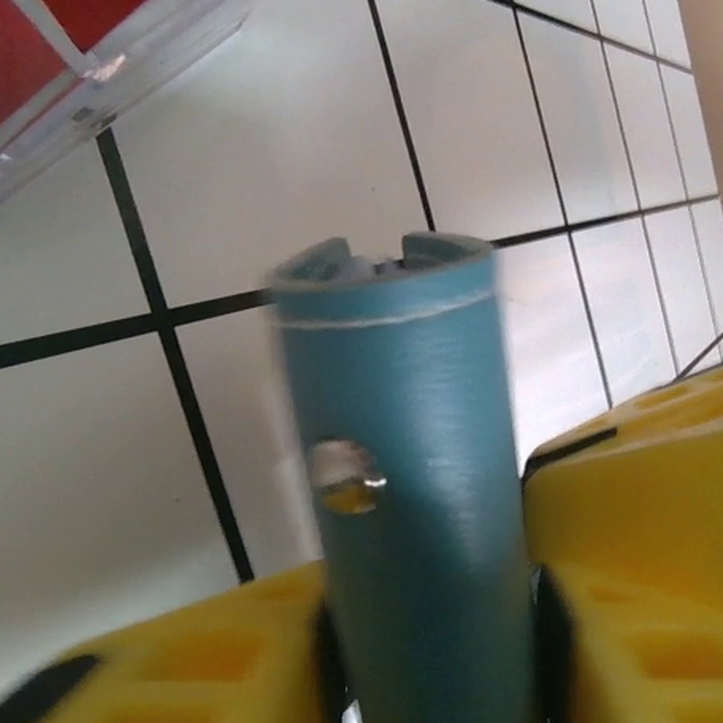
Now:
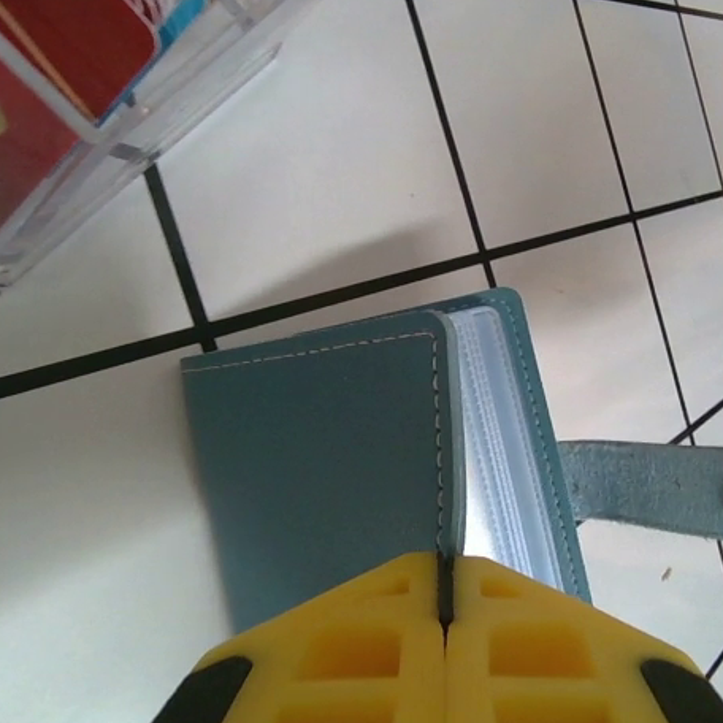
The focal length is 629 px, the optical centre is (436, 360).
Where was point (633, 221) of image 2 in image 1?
[568, 233]
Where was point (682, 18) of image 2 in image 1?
[604, 47]
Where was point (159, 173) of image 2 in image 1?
[115, 139]
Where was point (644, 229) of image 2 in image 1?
[577, 241]
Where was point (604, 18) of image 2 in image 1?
[541, 37]
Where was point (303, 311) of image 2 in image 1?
[267, 302]
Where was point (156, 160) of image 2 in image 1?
[112, 125]
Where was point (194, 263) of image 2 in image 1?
[153, 242]
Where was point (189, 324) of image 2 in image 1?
[147, 310]
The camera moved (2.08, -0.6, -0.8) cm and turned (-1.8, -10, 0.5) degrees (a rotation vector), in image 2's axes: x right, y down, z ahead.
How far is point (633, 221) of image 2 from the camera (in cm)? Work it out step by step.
Match in image 1: (568, 233)
Lens distortion: small
Without the rotation = (568, 233) rotated by (1.8, 10, -0.5) degrees = (688, 203)
Disparity in x = 688 − 633 = 55 px
Pixels from centre = 688 − 436 = 252 px
Depth = (focal length × move right − pixels from centre × move ahead) ÷ disparity = (629 × 2.08 − 252 × (-0.8)) ÷ 55 = (1308.32 − (-201.6)) ÷ 55 = 1509.92 ÷ 55 = 27.5 cm
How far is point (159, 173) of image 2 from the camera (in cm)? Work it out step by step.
Match in image 1: (115, 139)
Lens distortion: small
Without the rotation = (115, 139) rotated by (1.8, 10, -0.5) degrees = (239, 135)
Disparity in x = 239 − 159 = 80 px
Pixels from centre = 239 − 436 = -197 px
Depth = (focal length × move right − pixels from centre × move ahead) ÷ disparity = (629 × 2.08 − (-197) × (-0.8)) ÷ 80 = (1308.32 − 157.6) ÷ 80 = 1150.72 ÷ 80 = 14.4 cm
